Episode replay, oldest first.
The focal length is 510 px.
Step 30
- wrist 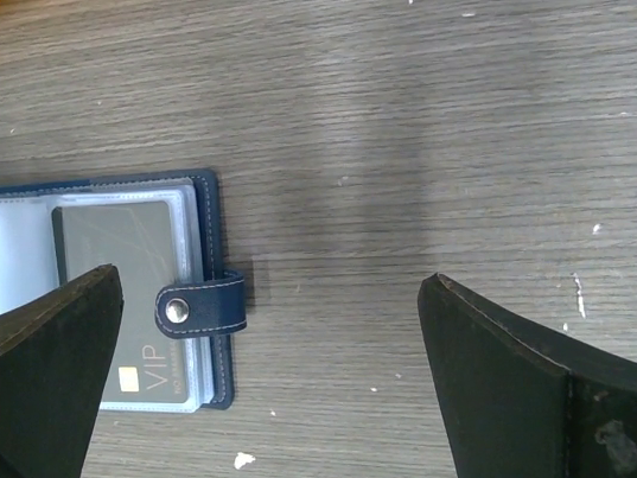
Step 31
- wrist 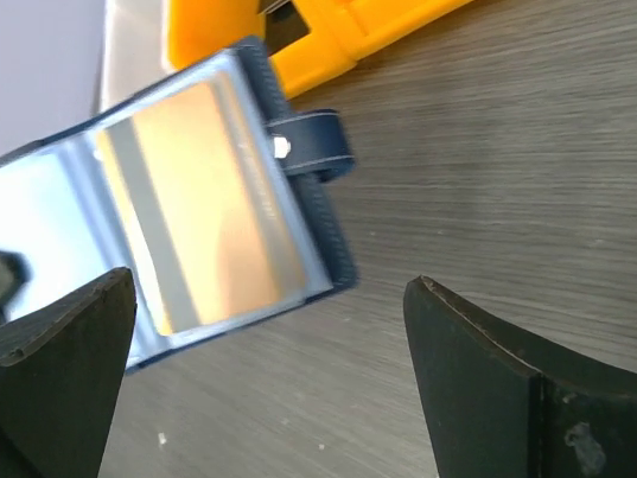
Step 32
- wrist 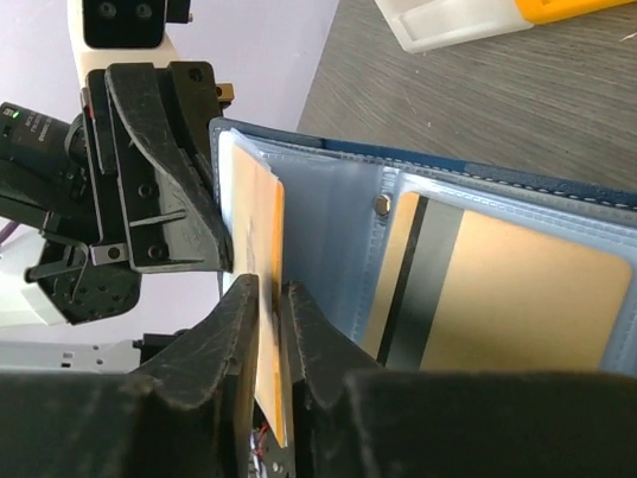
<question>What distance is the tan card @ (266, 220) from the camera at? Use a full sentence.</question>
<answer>The distance from the camera to the tan card @ (266, 220) comes out to 136mm.</answer>
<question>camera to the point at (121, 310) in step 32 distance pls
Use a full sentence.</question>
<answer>The camera depth at the point at (121, 310) in step 32 is 367mm.</answer>
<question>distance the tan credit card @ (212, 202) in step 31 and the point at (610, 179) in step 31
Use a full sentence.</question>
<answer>The distance of the tan credit card @ (212, 202) in step 31 from the point at (610, 179) in step 31 is about 160mm.</answer>
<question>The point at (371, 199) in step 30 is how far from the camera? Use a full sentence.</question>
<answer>The point at (371, 199) in step 30 lies at roughly 205mm from the camera.</answer>
